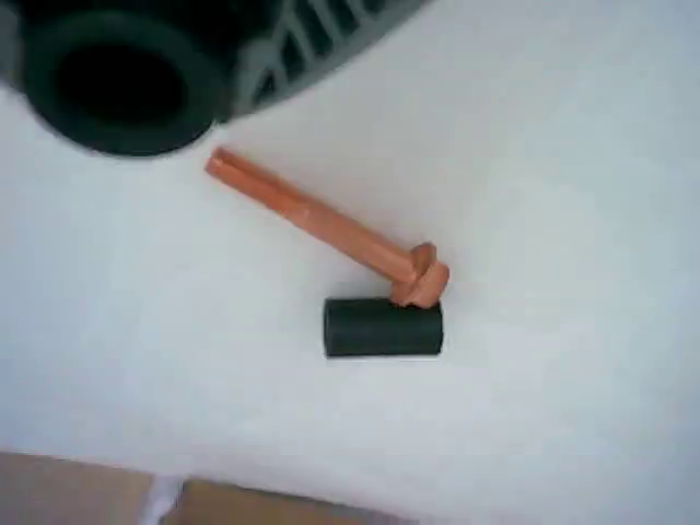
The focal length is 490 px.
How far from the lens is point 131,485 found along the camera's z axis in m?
0.231

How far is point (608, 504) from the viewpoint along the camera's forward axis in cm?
22.8

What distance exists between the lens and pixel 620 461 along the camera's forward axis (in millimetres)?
228

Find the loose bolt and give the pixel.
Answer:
(323,224)

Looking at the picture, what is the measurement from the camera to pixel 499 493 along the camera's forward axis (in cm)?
23.1

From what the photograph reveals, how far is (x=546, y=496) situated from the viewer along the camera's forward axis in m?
0.230

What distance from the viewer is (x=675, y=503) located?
22.8cm

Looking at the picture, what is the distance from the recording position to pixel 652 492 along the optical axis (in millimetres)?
228

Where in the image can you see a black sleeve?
(116, 82)

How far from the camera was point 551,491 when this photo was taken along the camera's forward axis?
0.754ft
